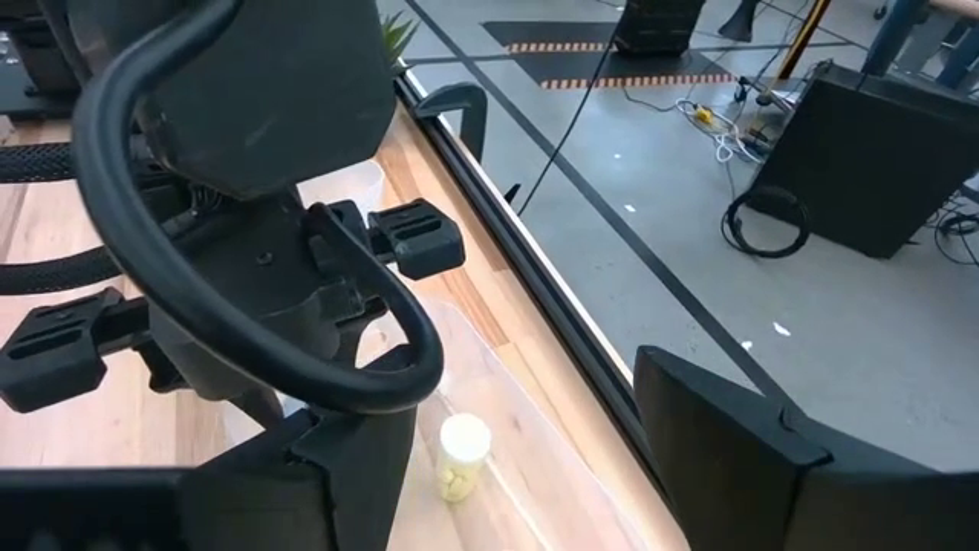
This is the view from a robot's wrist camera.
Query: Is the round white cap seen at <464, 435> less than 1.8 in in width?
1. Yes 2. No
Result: 1
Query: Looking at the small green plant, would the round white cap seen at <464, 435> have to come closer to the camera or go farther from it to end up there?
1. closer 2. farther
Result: 2
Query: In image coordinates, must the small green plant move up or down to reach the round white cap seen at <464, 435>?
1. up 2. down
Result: 2
